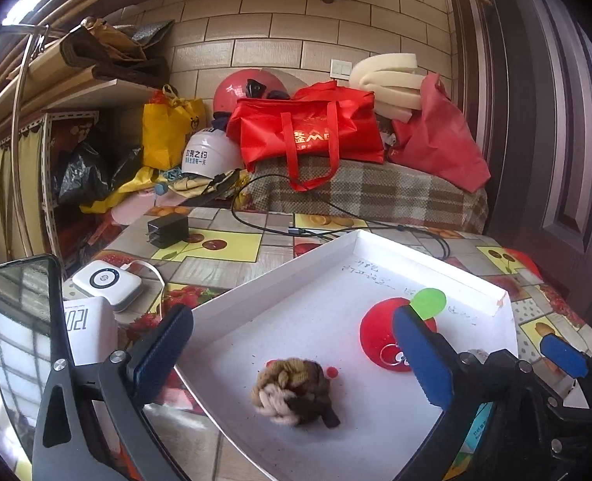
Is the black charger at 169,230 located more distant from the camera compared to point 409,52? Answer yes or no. no
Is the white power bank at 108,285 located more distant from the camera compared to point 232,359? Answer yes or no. yes
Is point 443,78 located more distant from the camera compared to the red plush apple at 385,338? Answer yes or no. yes
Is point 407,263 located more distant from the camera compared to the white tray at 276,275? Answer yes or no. yes
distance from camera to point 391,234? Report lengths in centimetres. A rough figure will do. 47 centimetres
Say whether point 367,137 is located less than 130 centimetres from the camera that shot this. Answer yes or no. yes
